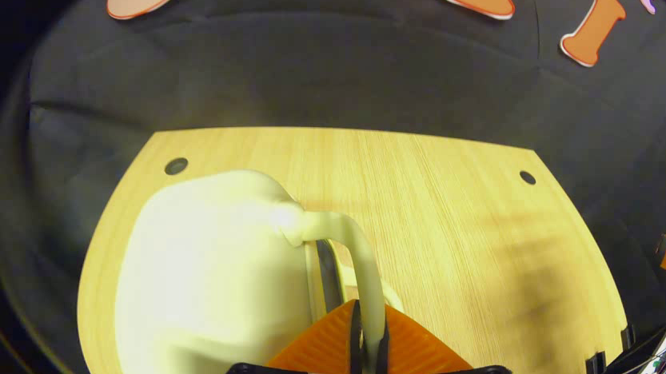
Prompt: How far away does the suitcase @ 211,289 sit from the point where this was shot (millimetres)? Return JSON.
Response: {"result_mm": 146}

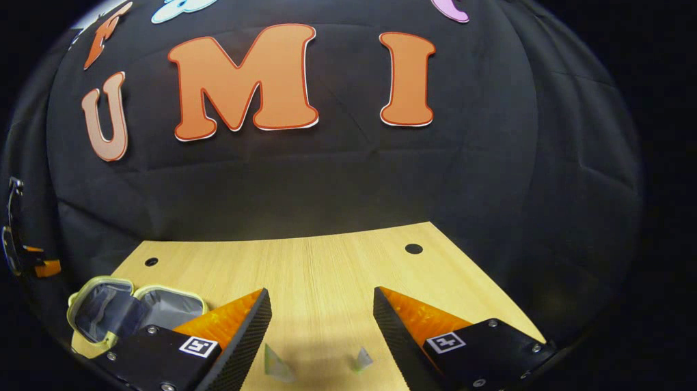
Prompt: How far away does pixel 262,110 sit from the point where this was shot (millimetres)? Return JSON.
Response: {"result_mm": 436}

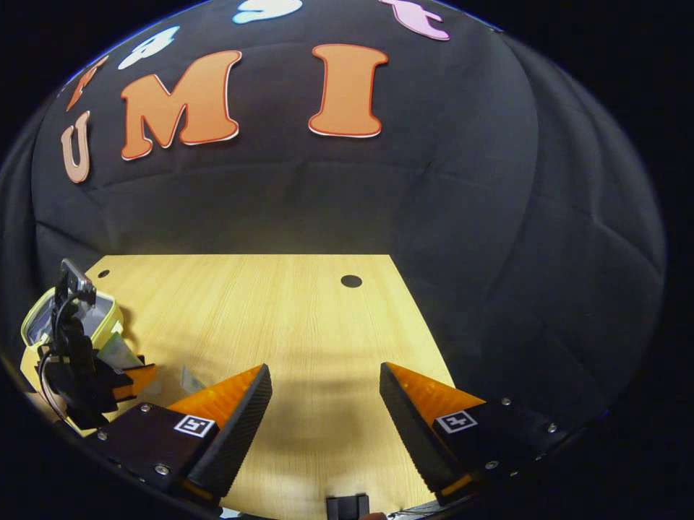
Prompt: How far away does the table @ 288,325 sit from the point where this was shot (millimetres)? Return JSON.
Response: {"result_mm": 428}

